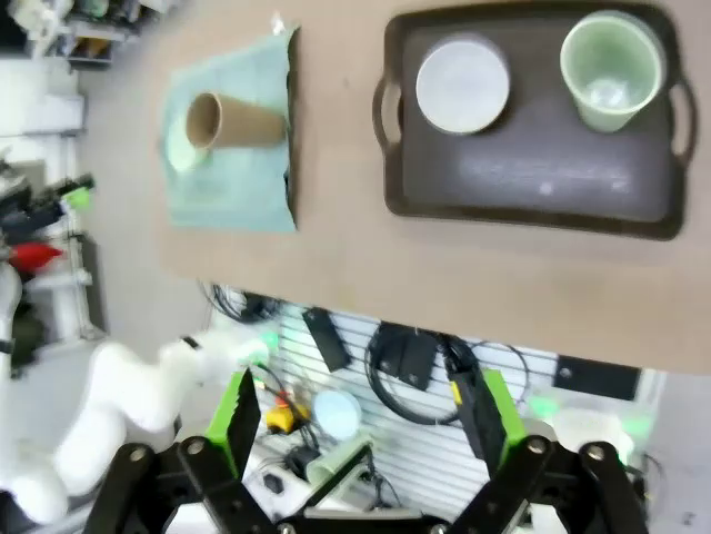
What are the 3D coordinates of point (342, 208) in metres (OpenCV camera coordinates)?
(-0.028, -0.106, 0.618)

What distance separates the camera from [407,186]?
54.8 cm

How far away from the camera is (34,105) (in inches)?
100.55

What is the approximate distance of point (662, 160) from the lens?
0.362m

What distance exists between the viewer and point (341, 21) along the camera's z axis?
21.64 inches

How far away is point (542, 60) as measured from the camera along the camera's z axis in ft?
1.355

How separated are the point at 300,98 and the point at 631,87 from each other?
19.48 inches

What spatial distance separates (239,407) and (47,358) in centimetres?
429.0

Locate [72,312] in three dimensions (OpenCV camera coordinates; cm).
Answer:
(-291.0, 35.2, 334.9)

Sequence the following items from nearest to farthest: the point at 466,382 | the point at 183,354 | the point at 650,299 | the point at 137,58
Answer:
the point at 650,299, the point at 466,382, the point at 183,354, the point at 137,58

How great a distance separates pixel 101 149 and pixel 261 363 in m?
3.008

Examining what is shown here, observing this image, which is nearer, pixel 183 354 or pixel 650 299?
pixel 650 299

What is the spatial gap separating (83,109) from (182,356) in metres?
3.615

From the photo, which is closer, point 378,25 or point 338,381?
point 378,25

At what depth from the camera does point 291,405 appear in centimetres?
91.9

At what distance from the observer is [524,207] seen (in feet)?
1.536

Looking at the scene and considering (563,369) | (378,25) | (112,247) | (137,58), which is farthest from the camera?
(112,247)

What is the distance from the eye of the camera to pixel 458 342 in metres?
0.703

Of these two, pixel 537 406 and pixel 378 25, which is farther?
pixel 537 406

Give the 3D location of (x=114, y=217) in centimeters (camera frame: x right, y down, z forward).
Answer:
(-198.6, -48.2, 282.8)

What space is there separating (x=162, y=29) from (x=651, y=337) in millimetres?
3018

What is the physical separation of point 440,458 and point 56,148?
418.0 centimetres

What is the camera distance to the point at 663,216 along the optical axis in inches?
14.72
